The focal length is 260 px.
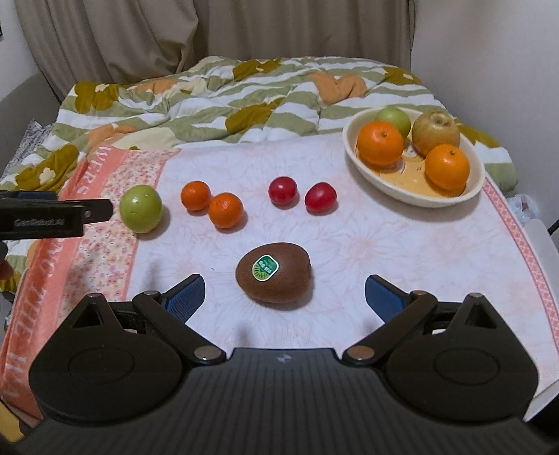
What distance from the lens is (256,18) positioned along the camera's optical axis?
3.473 feet

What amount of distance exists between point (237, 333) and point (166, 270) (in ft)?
0.334

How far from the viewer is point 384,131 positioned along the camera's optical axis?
284 mm

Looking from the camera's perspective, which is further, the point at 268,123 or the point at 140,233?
the point at 268,123

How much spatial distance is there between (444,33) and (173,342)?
1.286 meters

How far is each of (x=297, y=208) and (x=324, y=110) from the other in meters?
0.605

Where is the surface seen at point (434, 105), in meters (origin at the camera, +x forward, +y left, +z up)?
(0.743, -0.532, 0.384)

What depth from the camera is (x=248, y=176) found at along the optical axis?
1.067 feet

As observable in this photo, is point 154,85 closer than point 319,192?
No

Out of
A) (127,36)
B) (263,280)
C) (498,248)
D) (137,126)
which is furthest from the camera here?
(127,36)

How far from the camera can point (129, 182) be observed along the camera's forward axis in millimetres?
341

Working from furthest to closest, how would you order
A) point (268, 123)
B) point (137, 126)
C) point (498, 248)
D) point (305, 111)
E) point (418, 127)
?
point (137, 126) → point (305, 111) → point (268, 123) → point (418, 127) → point (498, 248)

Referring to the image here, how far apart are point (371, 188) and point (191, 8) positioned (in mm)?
1218

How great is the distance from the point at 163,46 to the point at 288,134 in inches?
38.62

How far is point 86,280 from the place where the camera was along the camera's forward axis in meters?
0.240

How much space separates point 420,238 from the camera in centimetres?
24.8

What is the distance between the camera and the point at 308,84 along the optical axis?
78.1cm

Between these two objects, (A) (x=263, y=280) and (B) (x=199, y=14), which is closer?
(A) (x=263, y=280)

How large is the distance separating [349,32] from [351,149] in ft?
4.173

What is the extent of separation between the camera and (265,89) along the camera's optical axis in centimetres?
86.7

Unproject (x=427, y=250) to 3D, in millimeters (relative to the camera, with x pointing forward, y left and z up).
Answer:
(238, -148, -36)

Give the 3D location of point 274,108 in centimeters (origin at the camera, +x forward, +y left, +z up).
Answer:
(76.1, 2.5, 32.9)

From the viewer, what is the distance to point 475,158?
0.280 metres
